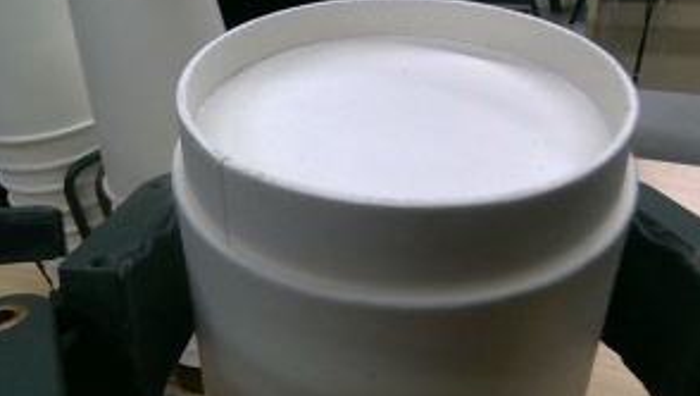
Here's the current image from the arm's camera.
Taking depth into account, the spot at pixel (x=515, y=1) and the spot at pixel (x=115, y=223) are 367 cm apart.
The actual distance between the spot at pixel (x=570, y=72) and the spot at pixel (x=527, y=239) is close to 4 cm.
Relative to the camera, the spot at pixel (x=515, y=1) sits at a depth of 333 cm.
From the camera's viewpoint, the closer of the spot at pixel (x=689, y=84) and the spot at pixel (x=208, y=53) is the spot at pixel (x=208, y=53).
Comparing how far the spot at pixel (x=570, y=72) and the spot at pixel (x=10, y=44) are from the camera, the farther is the spot at pixel (x=10, y=44).
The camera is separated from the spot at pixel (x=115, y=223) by 8 cm.
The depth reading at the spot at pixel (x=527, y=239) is 5 cm.
